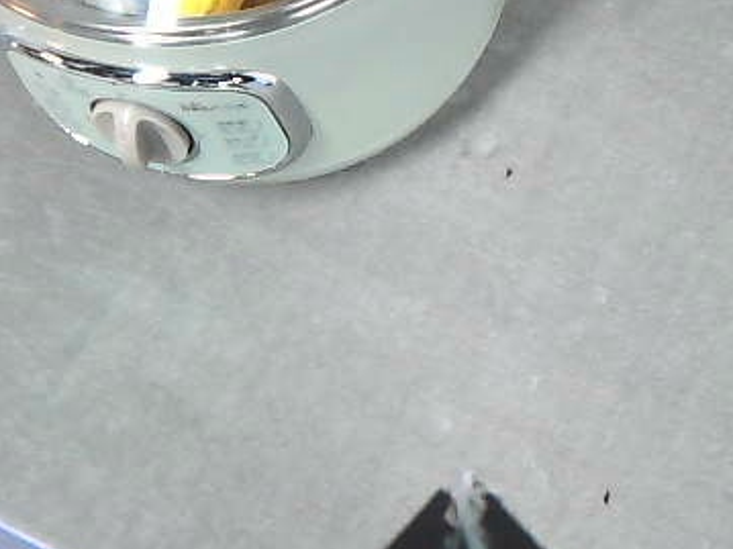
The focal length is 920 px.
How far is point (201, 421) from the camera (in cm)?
43.0
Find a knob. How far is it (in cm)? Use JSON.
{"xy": [143, 137], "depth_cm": 37.2}
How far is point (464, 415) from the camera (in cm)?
42.7
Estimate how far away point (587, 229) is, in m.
0.451
